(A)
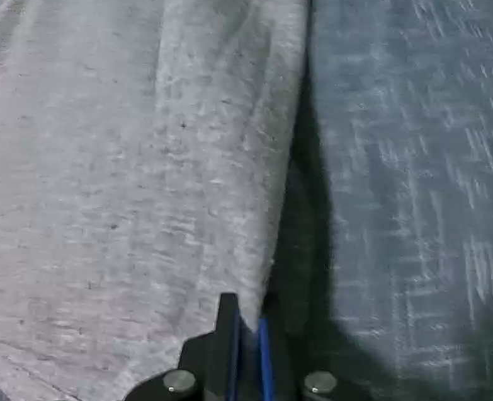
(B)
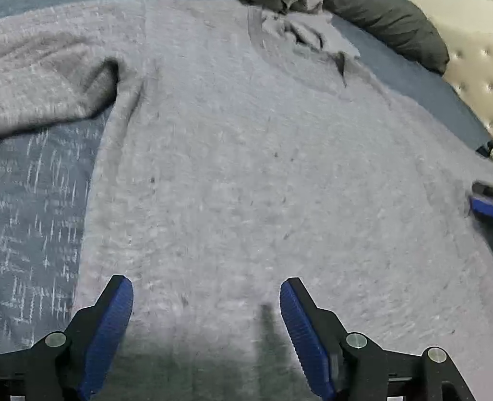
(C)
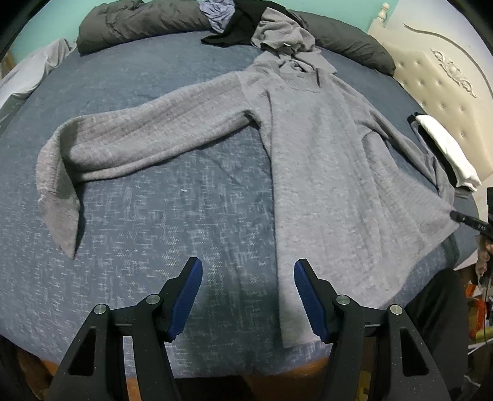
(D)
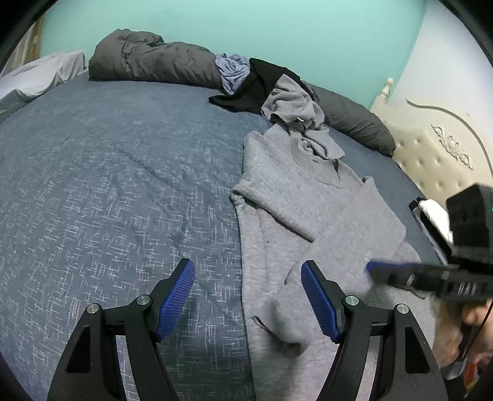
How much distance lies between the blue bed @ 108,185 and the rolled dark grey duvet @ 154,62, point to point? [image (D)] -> 653 millimetres
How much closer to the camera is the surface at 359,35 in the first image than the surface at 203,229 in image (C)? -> 67 millimetres
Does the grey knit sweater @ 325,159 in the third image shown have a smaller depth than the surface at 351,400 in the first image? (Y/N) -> N
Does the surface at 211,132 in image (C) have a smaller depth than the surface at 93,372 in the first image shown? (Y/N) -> N
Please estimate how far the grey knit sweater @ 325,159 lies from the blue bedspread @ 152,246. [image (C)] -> 311 millimetres
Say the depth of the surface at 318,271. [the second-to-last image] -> 227 millimetres
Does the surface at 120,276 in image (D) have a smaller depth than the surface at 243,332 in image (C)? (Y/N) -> Y
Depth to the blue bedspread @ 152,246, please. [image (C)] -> 214 millimetres
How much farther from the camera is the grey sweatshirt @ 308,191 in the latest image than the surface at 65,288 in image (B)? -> 233 millimetres
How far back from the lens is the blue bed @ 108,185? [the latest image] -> 207 millimetres
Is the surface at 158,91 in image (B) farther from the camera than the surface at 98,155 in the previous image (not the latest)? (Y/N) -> N
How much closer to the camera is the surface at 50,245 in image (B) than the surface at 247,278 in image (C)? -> 98 millimetres
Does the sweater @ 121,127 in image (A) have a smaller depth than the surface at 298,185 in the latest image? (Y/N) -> Y
